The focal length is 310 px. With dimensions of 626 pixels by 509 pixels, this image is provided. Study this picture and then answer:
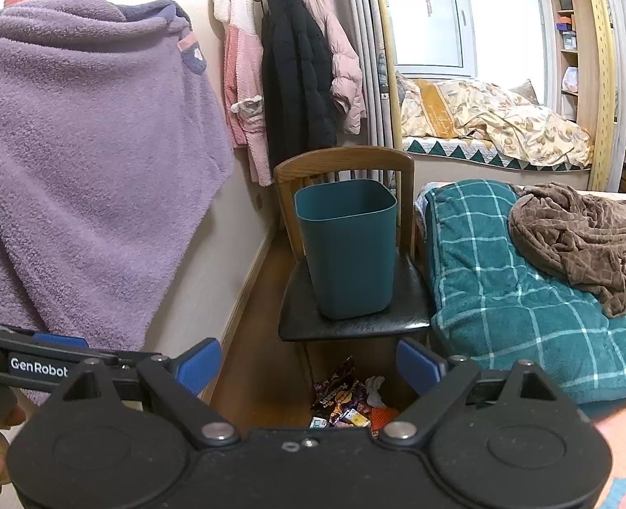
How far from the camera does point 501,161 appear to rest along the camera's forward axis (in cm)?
168.5

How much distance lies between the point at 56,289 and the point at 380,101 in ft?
5.38

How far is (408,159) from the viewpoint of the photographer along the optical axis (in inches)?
34.57

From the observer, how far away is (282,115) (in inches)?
50.57

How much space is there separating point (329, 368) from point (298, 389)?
0.15 metres

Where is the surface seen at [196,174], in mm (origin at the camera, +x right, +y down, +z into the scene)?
(-352, -244, 869)

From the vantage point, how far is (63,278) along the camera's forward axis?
0.36 metres

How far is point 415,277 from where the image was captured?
0.88 m

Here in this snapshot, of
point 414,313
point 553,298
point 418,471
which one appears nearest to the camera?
point 418,471

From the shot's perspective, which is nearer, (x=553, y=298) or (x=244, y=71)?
(x=553, y=298)

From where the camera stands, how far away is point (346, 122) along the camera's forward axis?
1431 millimetres

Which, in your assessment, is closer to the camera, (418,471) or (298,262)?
(418,471)

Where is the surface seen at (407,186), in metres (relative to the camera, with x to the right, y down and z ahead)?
(0.298, -0.216, 0.927)

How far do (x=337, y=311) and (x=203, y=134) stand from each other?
0.68 m

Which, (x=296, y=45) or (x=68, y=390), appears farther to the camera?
(x=296, y=45)

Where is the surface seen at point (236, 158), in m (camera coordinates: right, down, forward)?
(-0.390, -0.495, 1.499)

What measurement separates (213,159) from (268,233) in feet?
3.36

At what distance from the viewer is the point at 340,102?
1305mm

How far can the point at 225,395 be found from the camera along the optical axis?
113.8 centimetres

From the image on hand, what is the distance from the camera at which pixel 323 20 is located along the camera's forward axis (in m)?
1.20

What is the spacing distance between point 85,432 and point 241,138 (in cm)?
152.8

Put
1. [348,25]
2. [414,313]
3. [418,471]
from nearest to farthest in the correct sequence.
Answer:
[418,471], [414,313], [348,25]

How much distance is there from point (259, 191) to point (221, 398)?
3.889 feet
